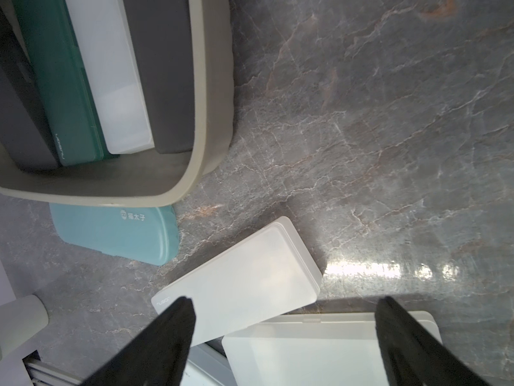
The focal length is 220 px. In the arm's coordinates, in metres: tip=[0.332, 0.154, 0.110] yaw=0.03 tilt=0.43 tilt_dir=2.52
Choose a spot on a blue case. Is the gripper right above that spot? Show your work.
Blue case: pixel (136, 234)
Spot straight below the gripper: (323, 228)
Offset right in the picture ~ -0.208 m
Offset up in the picture ~ -0.031 m
Picture right, in the arm's axes = (cos(yaw), sin(yaw)) = (cos(0.03), sin(0.03)) = (1.000, 0.030)
Picture up, in the arm's axes = (-sin(yaw), cos(yaw)) = (-0.030, 1.000)
Move = offset right * picture right + offset up * picture up = -0.208 * (1.000, 0.030) + (-0.031) * (-0.030, 1.000) = (-0.207, -0.037) m
Target = tip + move = (0.332, 0.154) + (-0.207, -0.037) = (0.125, 0.117) m
Distance to move = sqrt((-0.207)**2 + (-0.037)**2) = 0.210 m
Lined up (within 0.02 m)? 0.210 >= 0.02, so no
